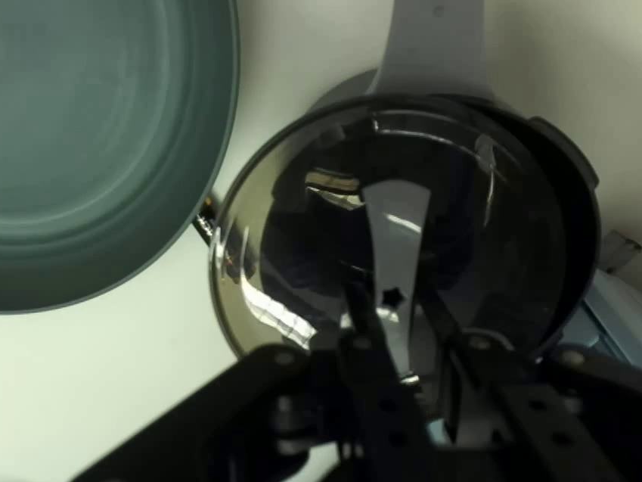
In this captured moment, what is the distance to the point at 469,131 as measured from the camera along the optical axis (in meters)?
0.17

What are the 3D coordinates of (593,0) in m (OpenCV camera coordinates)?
(0.107, -0.095, 0.228)

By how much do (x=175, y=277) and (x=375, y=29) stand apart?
15.6cm

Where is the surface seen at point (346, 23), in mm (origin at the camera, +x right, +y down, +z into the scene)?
(10, -90, 231)

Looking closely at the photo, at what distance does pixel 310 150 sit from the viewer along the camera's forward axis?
0.17 m

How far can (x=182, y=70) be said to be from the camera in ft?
0.76

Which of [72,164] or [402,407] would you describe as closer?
[402,407]

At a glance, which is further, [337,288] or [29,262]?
[29,262]

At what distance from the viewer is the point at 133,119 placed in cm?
24.6

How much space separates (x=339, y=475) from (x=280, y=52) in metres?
0.19

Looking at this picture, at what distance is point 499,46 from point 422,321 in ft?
0.46

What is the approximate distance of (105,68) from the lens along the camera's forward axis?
0.772ft

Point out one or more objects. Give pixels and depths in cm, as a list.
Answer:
- black pot (581, 217): 17.7 cm
- lid (325, 240): 17.5 cm

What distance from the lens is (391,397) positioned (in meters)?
0.10

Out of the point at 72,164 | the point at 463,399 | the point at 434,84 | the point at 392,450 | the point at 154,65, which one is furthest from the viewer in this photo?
the point at 72,164

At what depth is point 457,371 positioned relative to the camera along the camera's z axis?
122 millimetres

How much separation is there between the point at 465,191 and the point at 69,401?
28.2 cm

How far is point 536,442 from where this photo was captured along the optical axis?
0.09 meters
